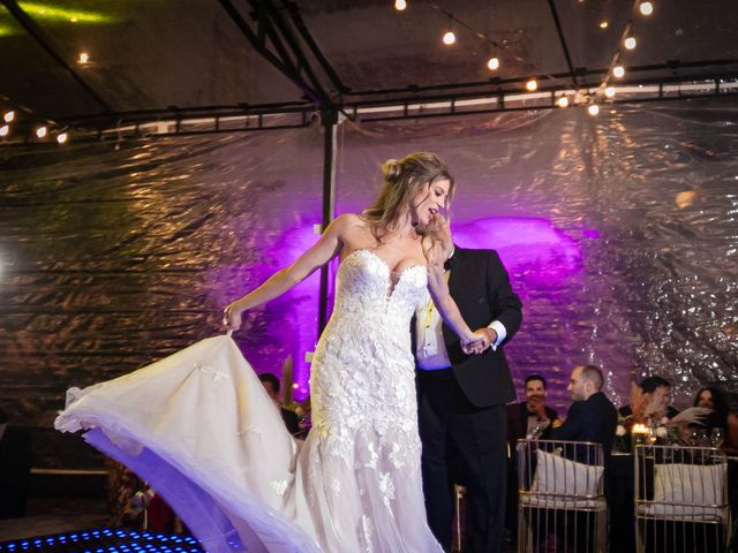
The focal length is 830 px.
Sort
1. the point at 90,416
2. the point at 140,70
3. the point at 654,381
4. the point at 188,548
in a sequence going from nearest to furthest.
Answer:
the point at 90,416 < the point at 188,548 < the point at 654,381 < the point at 140,70

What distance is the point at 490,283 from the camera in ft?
13.3

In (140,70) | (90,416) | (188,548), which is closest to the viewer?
(90,416)

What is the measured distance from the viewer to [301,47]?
24.6ft

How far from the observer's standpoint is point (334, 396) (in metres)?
3.21

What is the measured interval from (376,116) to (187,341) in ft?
9.66

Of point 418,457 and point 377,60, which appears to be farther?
point 377,60

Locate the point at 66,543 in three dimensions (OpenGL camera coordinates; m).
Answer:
(-1.62, -1.43, -4.45)

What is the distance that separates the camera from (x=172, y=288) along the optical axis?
334 inches

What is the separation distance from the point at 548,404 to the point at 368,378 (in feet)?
14.3

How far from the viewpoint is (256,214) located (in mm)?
8359

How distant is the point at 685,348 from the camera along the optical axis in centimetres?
698

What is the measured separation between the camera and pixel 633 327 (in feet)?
23.4

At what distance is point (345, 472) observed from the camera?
10.1 ft

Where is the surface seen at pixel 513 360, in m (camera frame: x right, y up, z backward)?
(1.29, -0.74, -7.38)

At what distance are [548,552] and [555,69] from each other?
409cm

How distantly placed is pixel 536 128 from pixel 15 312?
18.8 ft

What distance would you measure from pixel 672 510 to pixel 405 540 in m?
2.32

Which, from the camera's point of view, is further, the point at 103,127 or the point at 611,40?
the point at 103,127

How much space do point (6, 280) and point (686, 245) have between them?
22.5 feet

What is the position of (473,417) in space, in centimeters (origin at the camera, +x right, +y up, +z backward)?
(47, -64, -376)

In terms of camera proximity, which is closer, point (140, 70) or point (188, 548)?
point (188, 548)

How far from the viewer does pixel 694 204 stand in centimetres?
714
